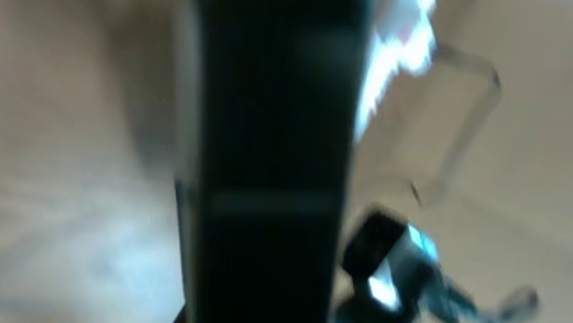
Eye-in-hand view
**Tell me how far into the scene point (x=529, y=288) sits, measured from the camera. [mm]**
894 millimetres.

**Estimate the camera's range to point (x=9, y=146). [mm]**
Roughly 224 millimetres.

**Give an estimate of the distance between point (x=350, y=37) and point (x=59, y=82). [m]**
Straight line: 0.222 metres.

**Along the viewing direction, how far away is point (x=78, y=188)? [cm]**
Roughly 28.1 centimetres from the viewpoint.

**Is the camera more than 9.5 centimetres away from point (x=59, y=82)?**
yes

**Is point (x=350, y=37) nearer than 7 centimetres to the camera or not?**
yes

